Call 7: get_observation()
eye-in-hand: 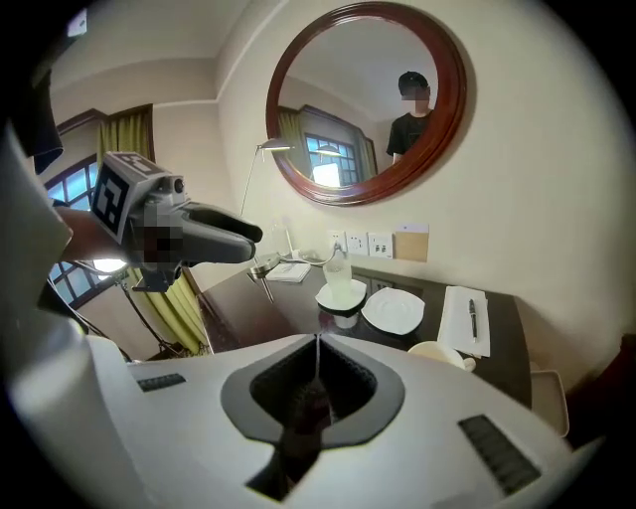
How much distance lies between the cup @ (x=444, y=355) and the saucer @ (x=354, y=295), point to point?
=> The distance is about 281 mm.
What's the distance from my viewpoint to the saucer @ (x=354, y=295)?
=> Roughly 416 mm.
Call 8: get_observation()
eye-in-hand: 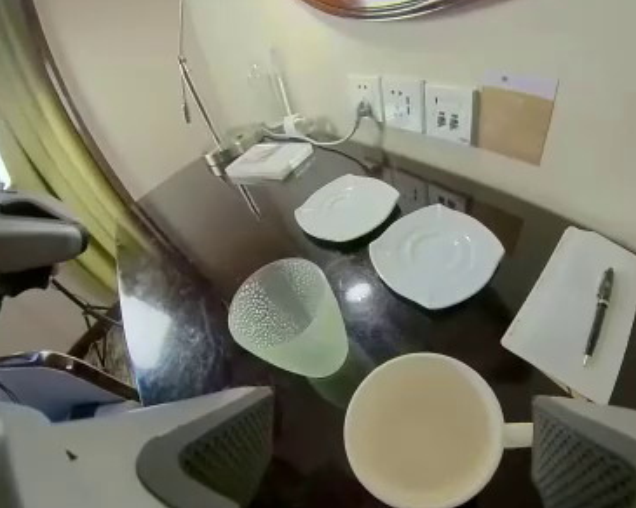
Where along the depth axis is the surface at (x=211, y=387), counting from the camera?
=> Somewhere near 271 mm.
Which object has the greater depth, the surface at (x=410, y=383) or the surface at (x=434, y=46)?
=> My answer is the surface at (x=434, y=46).
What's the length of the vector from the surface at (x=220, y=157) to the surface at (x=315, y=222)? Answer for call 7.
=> Looks like 1165 mm.
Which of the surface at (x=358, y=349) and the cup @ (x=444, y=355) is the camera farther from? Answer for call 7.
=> The cup @ (x=444, y=355) is the farther one.
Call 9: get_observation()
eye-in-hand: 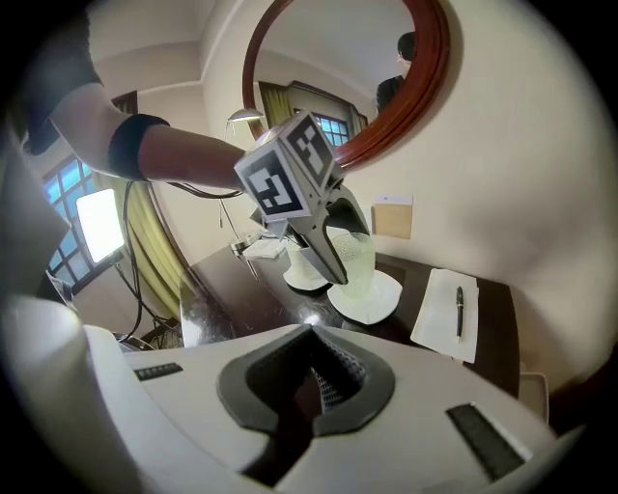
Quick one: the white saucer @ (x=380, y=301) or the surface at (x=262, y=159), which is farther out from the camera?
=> The white saucer @ (x=380, y=301) is further.
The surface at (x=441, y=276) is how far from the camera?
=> Estimated at 266 mm.
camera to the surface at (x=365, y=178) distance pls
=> Looks like 358 mm.
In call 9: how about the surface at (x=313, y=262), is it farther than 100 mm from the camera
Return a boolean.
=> True
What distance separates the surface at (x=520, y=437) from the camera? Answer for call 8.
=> 89 mm from the camera.
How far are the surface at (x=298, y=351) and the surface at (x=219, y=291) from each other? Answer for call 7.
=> That's roughly 730 mm.
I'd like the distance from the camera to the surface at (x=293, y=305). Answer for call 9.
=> I'd say 318 mm.
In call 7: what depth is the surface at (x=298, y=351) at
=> The depth is 66 mm.
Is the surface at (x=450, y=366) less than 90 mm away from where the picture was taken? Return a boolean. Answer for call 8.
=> False
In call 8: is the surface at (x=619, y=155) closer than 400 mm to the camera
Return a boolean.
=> True
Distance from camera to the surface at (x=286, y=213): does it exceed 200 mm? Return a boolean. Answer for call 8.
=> True
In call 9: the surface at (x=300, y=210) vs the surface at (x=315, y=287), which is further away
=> The surface at (x=315, y=287) is the more distant one.
